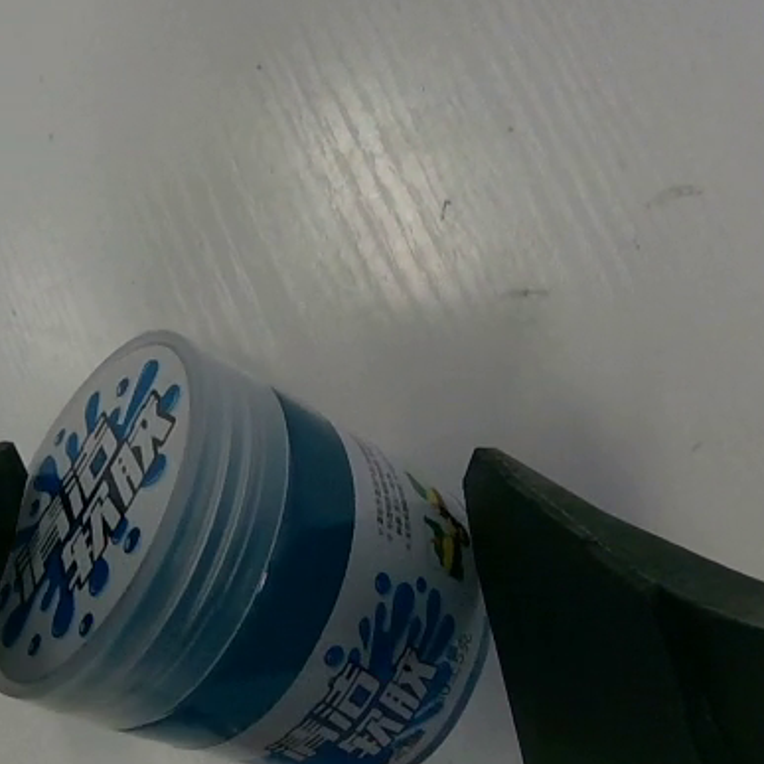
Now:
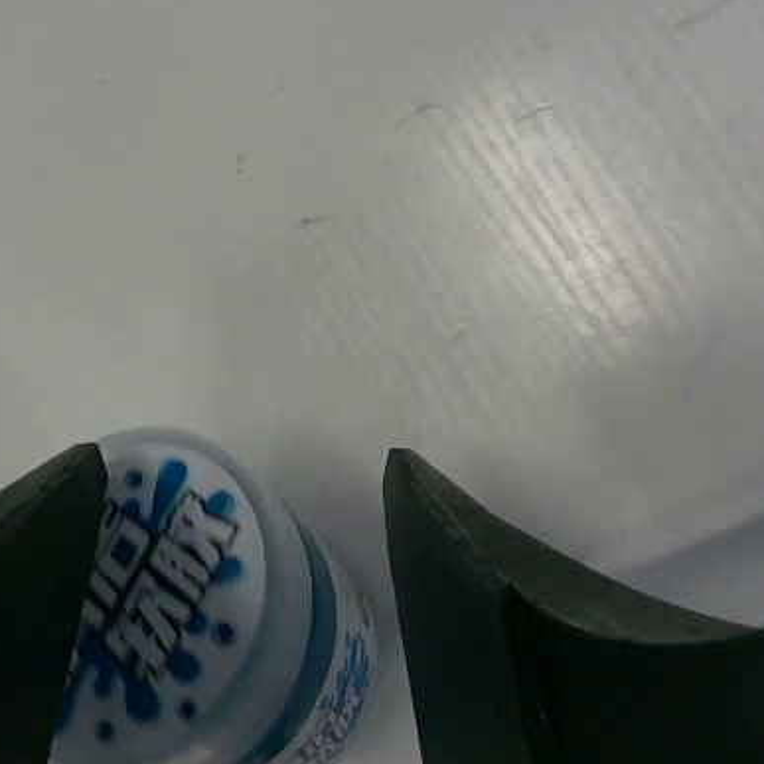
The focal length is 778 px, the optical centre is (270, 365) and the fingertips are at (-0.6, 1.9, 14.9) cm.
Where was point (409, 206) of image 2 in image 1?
[658, 290]
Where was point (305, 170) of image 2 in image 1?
[528, 233]
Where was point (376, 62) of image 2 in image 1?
[629, 126]
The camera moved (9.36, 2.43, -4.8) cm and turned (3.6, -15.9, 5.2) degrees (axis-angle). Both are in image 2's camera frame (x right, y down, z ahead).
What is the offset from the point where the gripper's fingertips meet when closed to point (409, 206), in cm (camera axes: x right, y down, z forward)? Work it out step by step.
In image 1: (658, 290)
Lens distortion: small
With the camera's turn undone = (658, 290) rotated by (-3.6, 15.9, -5.2) degrees = (968, 276)
Shift in x = 968 - 409 = 559 px
Pixels from centre = 968 - 270 = 698 px
Depth = (focal length × move right - pixels from centre × move ahead) / shift = (778 × 9.36 - 698 × (-4.8)) / 559 = (7282.08 - (-3350.4)) / 559 = 10632.48 / 559 = 19.0 cm
Right of the camera = (x - centre x) × depth / focal length = (409 - 270) × 19.0 / 778 = 3.4 cm
Down from the camera = (y - centre y) × depth / focal length = (206 - 365) × 19.0 / 778 = -3.9 cm
Offset = (right, down, depth) - fingertips = (3.4, -3.9, 19.0) - (-0.6, 1.9, 14.9) = (4.0, -5.8, 4.1) cm
Would the fingertips close on that exact spot? no
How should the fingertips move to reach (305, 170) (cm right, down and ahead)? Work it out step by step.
In image 1: (528, 233)
Lens distortion: small
With the camera's turn undone = (528, 233) rotated by (-3.6, 15.9, -5.2) degrees = (781, 231)
Shift in x = 781 - 305 = 476 px
Pixels from centre = 781 - 270 = 511 px
Depth = (focal length × move right - pixels from centre × move ahead) / shift = (778 × 9.36 - 511 × (-4.8)) / 476 = (7282.08 - (-2452.8)) / 476 = 9734.88 / 476 = 20.5 cm
Right of the camera = (x - centre x) × depth / focal length = (305 - 270) × 20.5 / 778 = 0.9 cm
Down from the camera = (y - centre y) × depth / focal length = (170 - 365) × 20.5 / 778 = -5.1 cm
Offset = (right, down, depth) - fingertips = (0.9, -5.1, 20.5) - (-0.6, 1.9, 14.9) = (1.5, -7.0, 5.6) cm
Would the fingertips close on that exact spot? no
